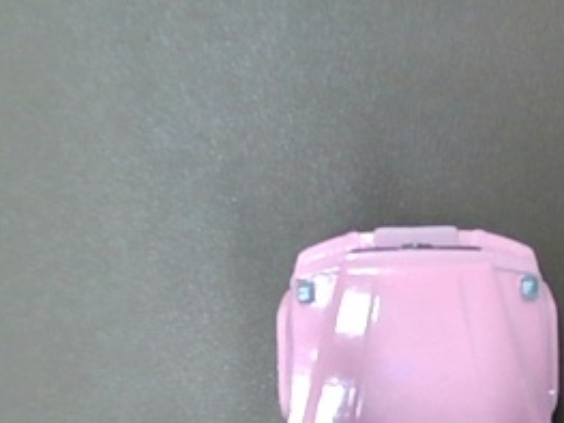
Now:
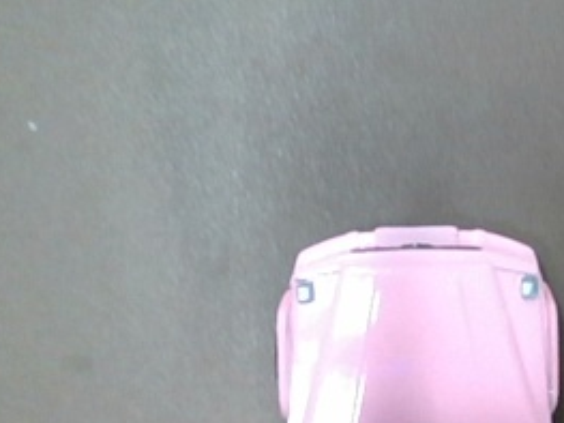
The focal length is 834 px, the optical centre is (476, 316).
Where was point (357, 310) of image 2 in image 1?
moved
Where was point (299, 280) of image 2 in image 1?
moved
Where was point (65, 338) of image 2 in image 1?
out of view
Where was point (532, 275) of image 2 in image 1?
moved
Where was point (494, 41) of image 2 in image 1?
out of view
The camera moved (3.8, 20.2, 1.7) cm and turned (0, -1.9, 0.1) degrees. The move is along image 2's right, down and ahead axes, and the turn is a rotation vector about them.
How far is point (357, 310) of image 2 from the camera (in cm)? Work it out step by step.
In image 1: it moved, so can't triangulate
Depth ~ 13.9 cm
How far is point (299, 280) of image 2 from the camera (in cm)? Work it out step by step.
In image 1: it moved, so can't triangulate
Depth ~ 14.4 cm
